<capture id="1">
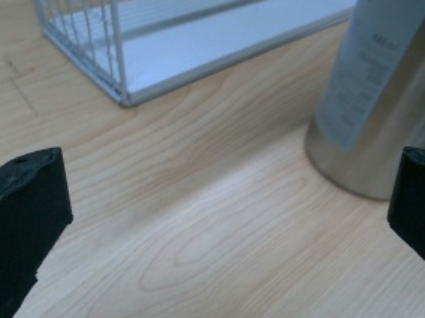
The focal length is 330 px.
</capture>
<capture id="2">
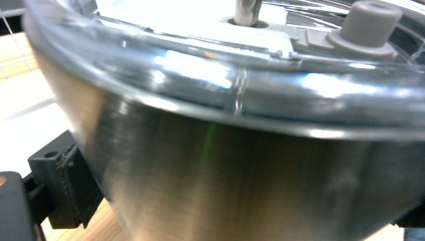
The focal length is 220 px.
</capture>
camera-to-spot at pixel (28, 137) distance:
20 centimeters
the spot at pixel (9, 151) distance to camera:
19 centimeters
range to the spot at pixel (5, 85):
25 centimeters
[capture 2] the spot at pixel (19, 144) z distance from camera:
19 centimeters
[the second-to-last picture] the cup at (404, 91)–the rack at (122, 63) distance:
18 centimeters
